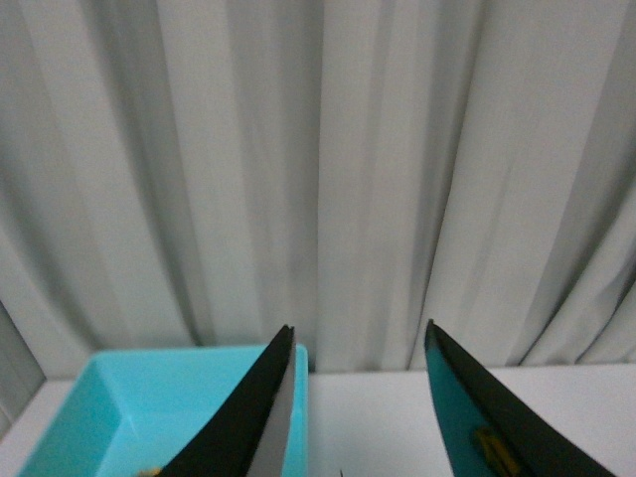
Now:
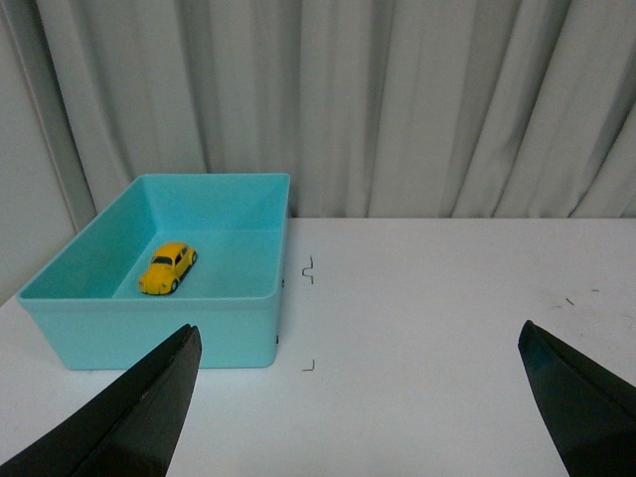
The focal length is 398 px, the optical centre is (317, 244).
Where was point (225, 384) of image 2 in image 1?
out of view
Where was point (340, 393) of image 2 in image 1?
out of view
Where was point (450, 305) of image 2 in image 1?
hidden
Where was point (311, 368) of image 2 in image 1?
out of view
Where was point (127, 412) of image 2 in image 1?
on the gripper
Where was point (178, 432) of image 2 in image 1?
on the gripper
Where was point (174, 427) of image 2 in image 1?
on the gripper
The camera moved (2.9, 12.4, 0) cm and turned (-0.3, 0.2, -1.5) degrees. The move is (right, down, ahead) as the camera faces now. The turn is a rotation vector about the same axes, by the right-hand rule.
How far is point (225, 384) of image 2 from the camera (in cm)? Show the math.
In image 1: out of view, so can't triangulate
Depth by eye ≈ 39.7 cm
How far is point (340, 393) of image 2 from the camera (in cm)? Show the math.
In image 1: out of view, so can't triangulate
Depth by eye ≈ 39.2 cm
